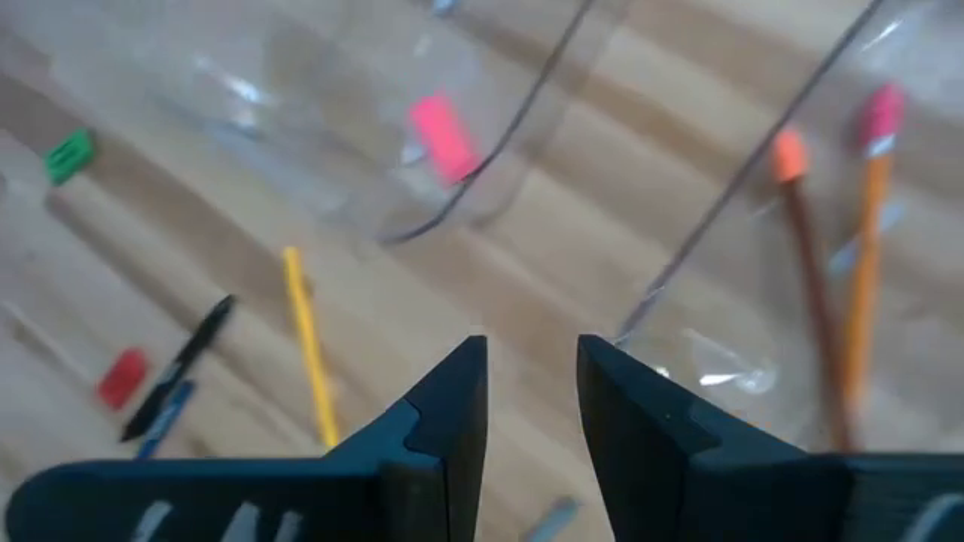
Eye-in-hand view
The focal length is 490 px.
For this image, determine the depth of the orange-red cap at (788, 149).
(A) 34.1cm (B) 23.5cm
=> B
Estimate the pink eraser at (433, 115)'s real width, not how big it looks in the image.
(A) 2.6cm (B) 1.3cm
=> A
How long is the pink eraser at (433, 115) in actual size?
(A) 3.4cm (B) 9.2cm (C) 5.6cm
=> C
Looking at this photo, is the orange pencil at (884, 106) or the pink eraser at (433, 115) farther from where the picture was taken?
(A) the orange pencil (B) the pink eraser
=> B
